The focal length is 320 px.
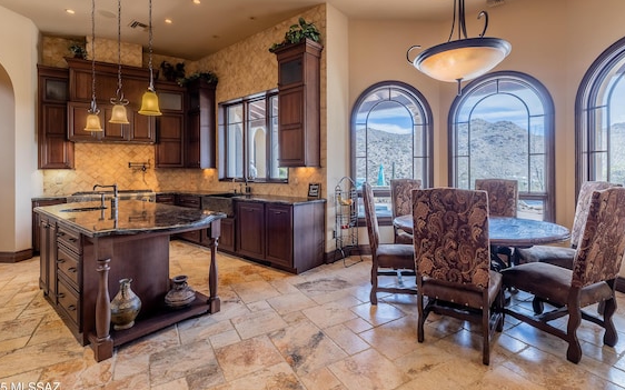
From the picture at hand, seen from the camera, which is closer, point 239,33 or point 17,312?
point 17,312

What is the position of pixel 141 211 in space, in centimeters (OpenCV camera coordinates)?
(-160, 15, 308)

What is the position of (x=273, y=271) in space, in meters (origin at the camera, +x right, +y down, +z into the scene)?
(-0.51, 0.99, 4.20)

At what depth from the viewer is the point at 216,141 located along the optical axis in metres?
6.25

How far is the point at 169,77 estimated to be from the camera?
251 inches

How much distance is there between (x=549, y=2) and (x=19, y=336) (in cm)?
646

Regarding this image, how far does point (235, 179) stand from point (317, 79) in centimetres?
243

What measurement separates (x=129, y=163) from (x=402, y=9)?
547 cm

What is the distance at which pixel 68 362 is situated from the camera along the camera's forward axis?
89.2 inches

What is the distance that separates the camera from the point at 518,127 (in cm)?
418

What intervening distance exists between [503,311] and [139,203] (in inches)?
151

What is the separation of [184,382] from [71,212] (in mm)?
2037

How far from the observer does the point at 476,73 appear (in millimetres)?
2704

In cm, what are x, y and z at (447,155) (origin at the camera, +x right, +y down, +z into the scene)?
(203, -60, 468)

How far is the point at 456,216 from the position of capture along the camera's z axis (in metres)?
2.13

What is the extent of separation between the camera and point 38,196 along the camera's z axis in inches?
204

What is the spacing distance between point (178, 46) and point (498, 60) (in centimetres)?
557

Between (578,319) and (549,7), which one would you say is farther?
(549,7)

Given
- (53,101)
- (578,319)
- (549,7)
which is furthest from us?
(53,101)

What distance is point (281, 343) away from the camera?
2.44 meters

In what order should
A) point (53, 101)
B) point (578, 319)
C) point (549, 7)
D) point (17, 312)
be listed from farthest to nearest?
point (53, 101)
point (549, 7)
point (17, 312)
point (578, 319)

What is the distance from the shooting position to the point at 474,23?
437 centimetres
